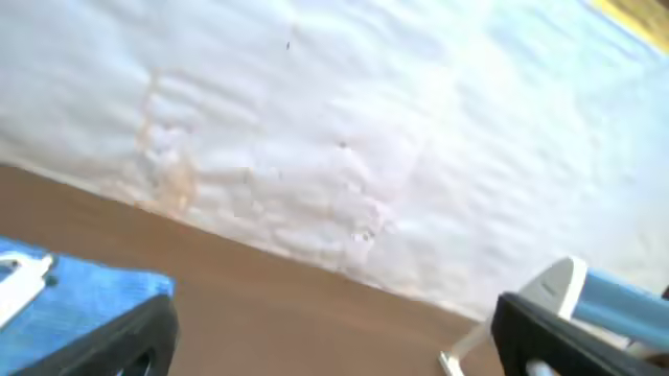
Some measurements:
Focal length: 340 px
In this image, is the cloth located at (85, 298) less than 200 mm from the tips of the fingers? No
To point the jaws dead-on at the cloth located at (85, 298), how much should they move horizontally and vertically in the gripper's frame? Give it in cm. left by 28.8, then down by 20.7
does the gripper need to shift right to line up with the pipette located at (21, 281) No
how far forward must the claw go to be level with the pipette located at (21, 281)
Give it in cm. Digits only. 18.5
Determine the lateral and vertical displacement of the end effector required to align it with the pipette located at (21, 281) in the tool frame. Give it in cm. left by 33.9, then down by 17.5
